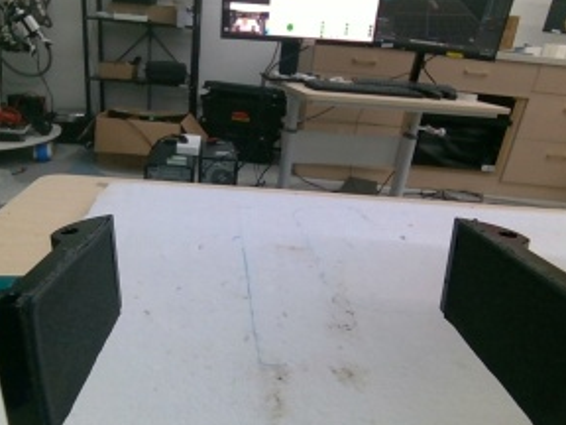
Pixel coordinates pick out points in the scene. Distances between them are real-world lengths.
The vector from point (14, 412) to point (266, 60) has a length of 3.2 m.
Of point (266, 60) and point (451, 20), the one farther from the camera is point (266, 60).
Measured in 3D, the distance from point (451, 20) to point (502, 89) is 1.1 m.
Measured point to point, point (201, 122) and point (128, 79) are 0.6 m apart.
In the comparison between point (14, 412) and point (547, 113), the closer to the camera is point (14, 412).
